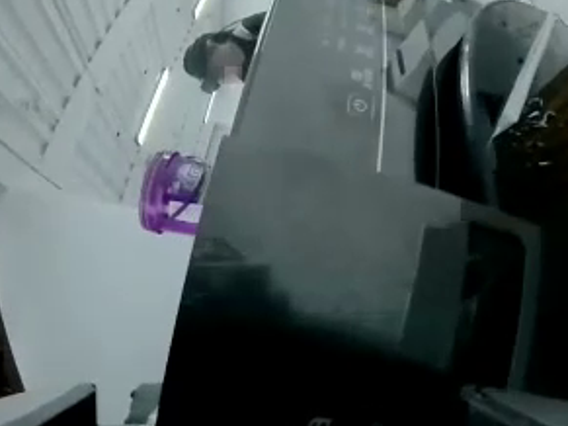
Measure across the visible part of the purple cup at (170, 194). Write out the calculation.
Real span ≈ 15.1 cm
Endpoints: (163, 233), (179, 152)
Span in the image = √((179 - 163)² + (233 - 152)²) = 83 px
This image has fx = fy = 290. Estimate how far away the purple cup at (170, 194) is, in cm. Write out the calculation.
Distance from the camera = focal length × real span / span in the image = 290 × 15.1 / 83 = 52.8 cm
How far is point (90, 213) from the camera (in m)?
1.604
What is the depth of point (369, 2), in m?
0.206
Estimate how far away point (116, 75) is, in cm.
286.2
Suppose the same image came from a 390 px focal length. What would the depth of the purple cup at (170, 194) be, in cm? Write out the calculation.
Distance from the camera = focal length × real span / span in the image = 390 × 15.1 / 83 = 71.0 cm
